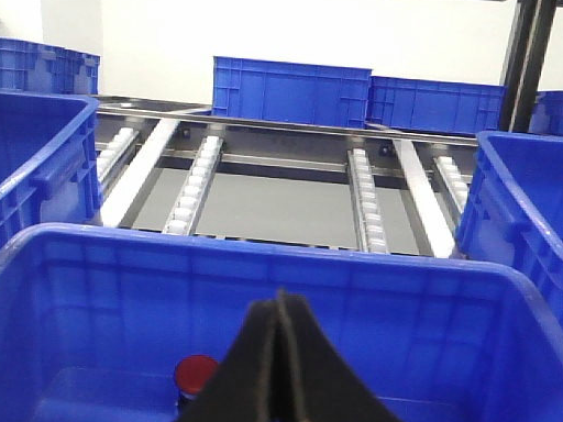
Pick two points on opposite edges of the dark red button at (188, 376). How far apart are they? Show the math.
True size ≈ 3.5 cm
Edges: (179, 389), (206, 355)
Size in the image = √((206 - 179)² + (389 - 355)²) = 43 px
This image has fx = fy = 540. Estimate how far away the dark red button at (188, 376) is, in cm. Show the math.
Distance from the camera = focal length × true size / size in the image = 540 × 3.5 / 43 = 44.0 cm
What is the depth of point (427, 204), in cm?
87.4
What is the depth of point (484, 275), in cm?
45.8
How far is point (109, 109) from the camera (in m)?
1.137
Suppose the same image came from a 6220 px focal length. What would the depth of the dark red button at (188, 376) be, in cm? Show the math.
Distance from the camera = focal length × true size / size in the image = 6220 × 3.5 / 43 = 506.3 cm
